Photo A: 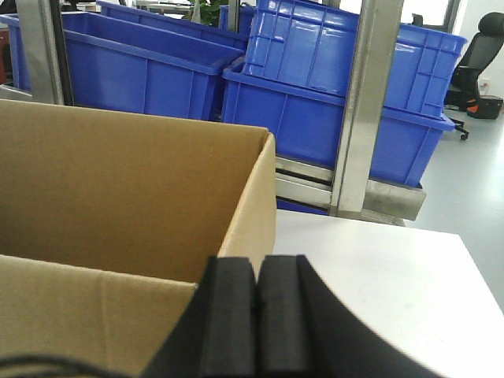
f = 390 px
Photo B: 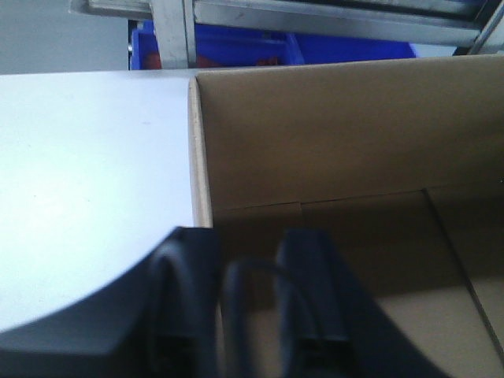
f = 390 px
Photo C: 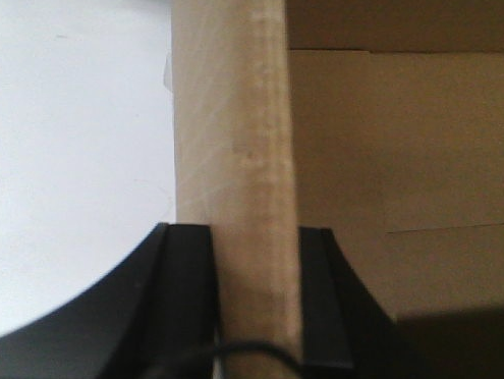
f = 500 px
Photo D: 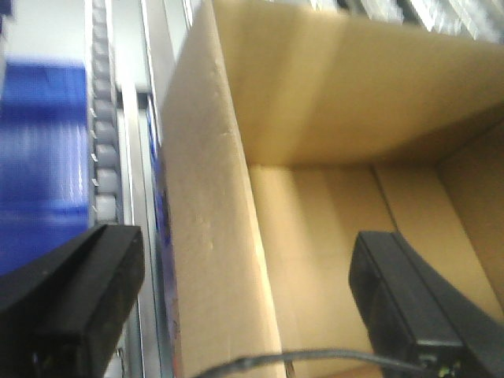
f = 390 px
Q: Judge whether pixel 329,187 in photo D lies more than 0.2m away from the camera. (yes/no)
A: yes
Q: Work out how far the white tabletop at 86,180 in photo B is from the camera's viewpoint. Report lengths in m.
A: about 0.502m
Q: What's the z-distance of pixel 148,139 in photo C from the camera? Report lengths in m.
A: about 0.544m
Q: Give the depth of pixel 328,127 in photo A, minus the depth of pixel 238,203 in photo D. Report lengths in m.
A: 0.565m
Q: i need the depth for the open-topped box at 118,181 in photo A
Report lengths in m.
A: about 0.470m
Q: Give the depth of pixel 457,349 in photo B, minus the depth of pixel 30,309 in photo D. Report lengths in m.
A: 0.327m
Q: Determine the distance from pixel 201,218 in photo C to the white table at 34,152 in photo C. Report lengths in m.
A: about 0.449m
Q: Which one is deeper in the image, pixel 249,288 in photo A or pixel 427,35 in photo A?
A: pixel 427,35 in photo A
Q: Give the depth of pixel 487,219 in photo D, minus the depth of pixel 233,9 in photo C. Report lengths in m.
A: 0.392m
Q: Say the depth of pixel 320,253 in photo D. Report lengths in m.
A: about 0.446m
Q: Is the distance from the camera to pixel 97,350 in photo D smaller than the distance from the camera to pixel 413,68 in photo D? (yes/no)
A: yes
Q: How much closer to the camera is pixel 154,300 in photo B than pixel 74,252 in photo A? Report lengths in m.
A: 0.451m
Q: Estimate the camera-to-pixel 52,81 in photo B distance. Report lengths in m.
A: about 0.590m
